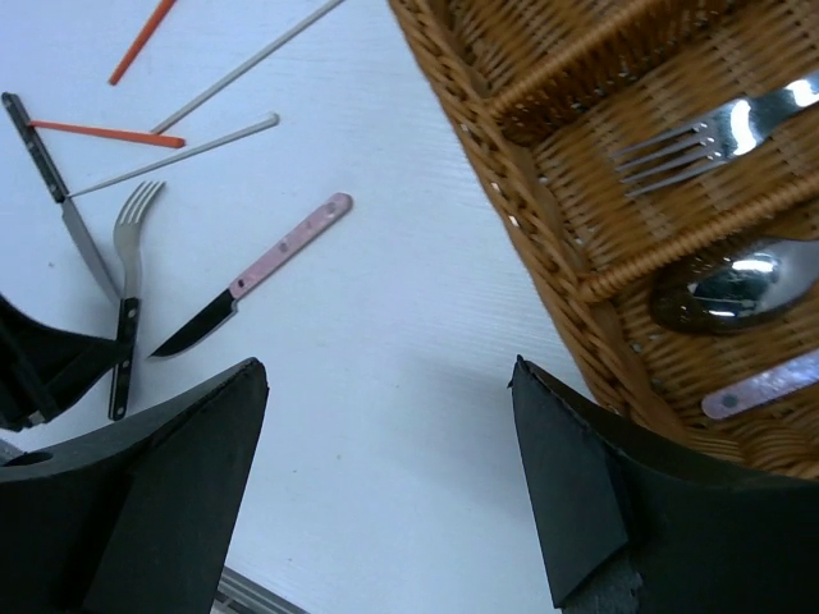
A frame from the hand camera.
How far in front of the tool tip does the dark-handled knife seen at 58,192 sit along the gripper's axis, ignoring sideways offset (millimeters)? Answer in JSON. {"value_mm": 269}
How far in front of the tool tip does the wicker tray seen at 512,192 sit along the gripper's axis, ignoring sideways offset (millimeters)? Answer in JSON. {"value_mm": 95}
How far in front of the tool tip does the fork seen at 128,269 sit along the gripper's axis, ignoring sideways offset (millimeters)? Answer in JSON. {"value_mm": 206}
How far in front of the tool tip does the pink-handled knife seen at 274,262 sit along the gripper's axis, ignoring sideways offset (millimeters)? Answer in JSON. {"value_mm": 160}
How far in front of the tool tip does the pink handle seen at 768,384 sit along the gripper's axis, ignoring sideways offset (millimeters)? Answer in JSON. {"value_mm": 32}
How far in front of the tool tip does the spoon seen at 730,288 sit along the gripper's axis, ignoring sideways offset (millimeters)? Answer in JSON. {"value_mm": 67}
